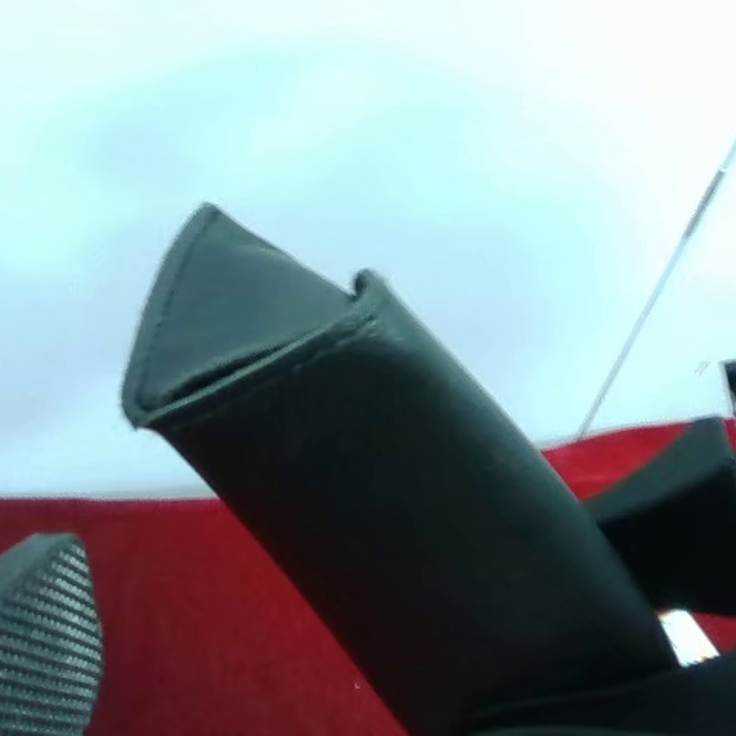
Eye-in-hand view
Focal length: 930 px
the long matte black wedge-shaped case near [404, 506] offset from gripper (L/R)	Left by 12 millimetres
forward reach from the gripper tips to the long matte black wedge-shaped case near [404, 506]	53 millimetres
